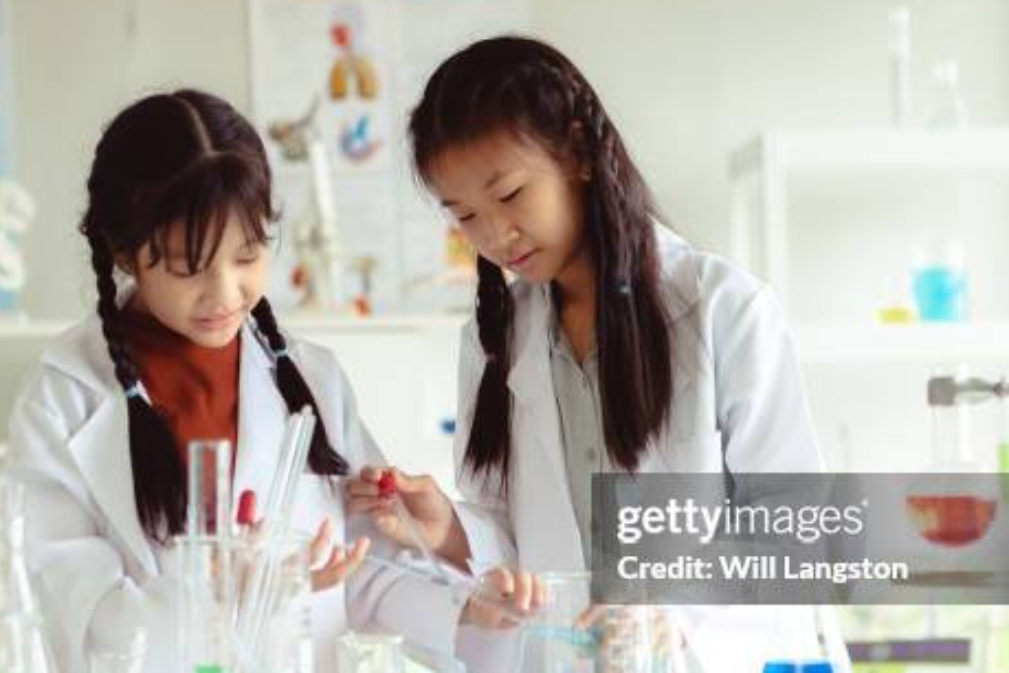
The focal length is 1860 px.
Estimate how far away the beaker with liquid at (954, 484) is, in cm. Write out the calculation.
Edges: (977, 404), (942, 547)
Physical span ≈ 19.8 cm
Span in the image = sqrt((977 - 942)^2 + (547 - 404)^2) = 147 px
Depth = focal length * physical span / span in the image = 1860 * 19.8 / 147 = 250.5 cm
